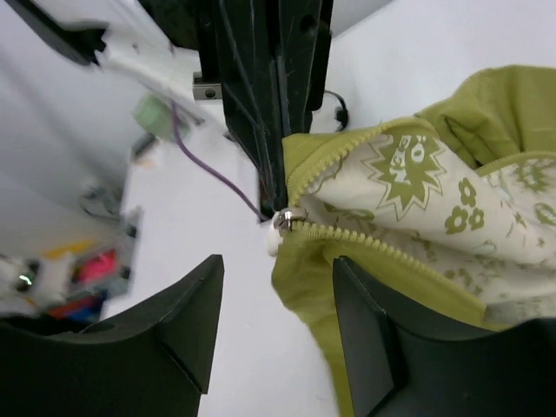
Question: Compare the depth of the point at (173, 383) and the slider seen at (291, 218). Which is farther?
Answer: The slider seen at (291, 218).

Question: Which one is more in the foreground, the point at (438, 83) or the point at (430, 240)?
Answer: The point at (430, 240).

Question: What distance is the point at (95, 91) from the camera at, in cm?
Answer: 93.0 cm.

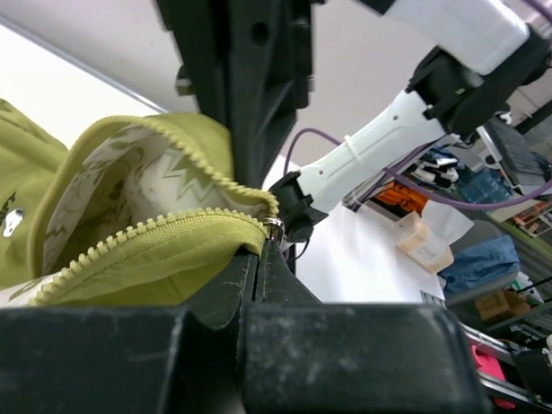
Question: Compare the depth of the point at (343, 260) and the point at (508, 368). Which is farther?
Answer: The point at (508, 368).

Question: Which one is more in the foreground, the point at (256, 19) or the point at (291, 210)?
Answer: The point at (256, 19).

Question: What distance is the point at (335, 229) from the camera at, in cm?
Answer: 79.8 cm.

